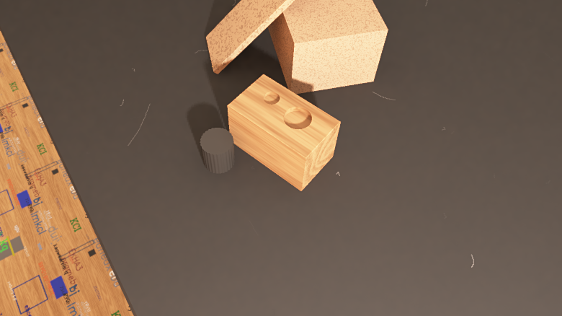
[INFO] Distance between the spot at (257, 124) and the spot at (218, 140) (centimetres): 3.6
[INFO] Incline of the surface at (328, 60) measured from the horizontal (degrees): 90
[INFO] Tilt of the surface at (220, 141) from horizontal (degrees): 0
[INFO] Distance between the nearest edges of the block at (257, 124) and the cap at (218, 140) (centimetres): 0.7
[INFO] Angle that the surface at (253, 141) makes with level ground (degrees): 90
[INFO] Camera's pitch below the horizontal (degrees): 56
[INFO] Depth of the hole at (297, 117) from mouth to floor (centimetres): 0.5
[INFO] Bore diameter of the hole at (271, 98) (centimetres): 1.3
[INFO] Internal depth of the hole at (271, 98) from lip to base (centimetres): 0.3
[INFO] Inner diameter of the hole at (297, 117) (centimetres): 2.1
